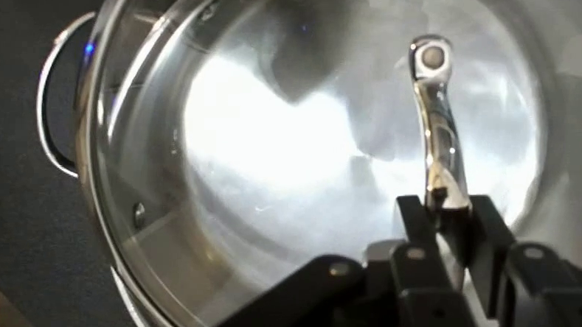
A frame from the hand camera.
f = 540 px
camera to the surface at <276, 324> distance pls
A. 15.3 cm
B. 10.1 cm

B. 10.1 cm

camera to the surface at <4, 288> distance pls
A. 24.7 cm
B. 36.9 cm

B. 36.9 cm

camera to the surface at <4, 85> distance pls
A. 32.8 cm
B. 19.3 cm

A. 32.8 cm

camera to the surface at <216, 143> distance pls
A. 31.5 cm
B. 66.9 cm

A. 31.5 cm

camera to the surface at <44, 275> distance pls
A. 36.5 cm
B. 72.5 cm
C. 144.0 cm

A. 36.5 cm

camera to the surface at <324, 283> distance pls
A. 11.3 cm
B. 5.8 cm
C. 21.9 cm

A. 11.3 cm

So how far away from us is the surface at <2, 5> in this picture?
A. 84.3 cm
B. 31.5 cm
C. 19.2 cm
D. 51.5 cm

B. 31.5 cm

